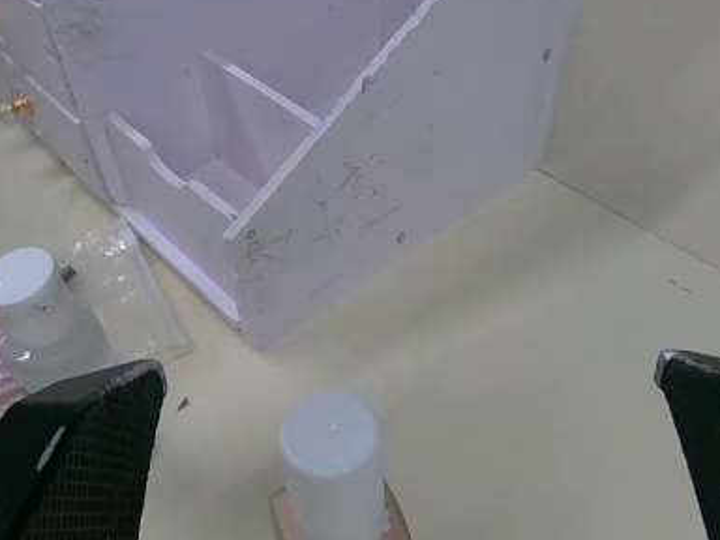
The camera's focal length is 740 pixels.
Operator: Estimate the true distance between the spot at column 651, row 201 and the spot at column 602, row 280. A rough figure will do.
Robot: 0.06 m
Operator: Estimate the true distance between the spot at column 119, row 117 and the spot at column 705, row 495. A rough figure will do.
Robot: 0.29 m
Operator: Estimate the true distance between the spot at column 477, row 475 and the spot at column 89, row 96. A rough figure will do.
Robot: 0.23 m
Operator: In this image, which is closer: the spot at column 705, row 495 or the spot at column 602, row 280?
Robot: the spot at column 705, row 495
